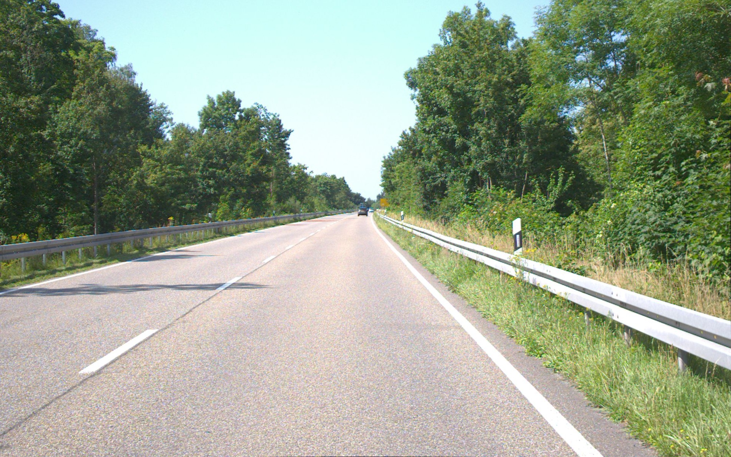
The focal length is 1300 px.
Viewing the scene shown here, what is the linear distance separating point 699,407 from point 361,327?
8.77m

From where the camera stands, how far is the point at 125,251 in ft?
128

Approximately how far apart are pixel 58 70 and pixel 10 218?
3782 centimetres

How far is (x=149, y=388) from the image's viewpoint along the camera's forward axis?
1098cm

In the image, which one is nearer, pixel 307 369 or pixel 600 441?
pixel 600 441

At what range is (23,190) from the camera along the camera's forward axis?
142 feet

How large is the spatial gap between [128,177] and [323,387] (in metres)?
60.2

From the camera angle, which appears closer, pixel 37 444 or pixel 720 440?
pixel 720 440

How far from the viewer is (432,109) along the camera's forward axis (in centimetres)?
6529

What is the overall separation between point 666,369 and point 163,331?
7252 millimetres

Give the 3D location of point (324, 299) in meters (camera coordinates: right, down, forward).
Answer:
(-0.63, 1.23, 21.41)

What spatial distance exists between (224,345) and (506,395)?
4659 mm

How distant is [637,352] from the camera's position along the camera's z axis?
36.9 ft

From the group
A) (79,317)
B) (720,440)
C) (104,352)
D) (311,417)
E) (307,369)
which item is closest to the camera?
(720,440)

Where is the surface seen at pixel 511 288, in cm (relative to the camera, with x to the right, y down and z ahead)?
(222, 96, 1960)

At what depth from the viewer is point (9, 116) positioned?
42528mm

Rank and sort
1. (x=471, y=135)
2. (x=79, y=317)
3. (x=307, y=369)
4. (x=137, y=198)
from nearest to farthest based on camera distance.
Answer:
(x=307, y=369)
(x=79, y=317)
(x=471, y=135)
(x=137, y=198)

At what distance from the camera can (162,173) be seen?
72.9 m

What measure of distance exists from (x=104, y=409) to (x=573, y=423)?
3.51 meters

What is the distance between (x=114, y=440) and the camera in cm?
862

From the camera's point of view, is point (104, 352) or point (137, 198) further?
point (137, 198)

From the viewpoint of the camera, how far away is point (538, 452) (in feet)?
26.8

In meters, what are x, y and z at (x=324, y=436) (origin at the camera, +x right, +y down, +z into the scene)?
(-0.26, 1.41, 8.73)
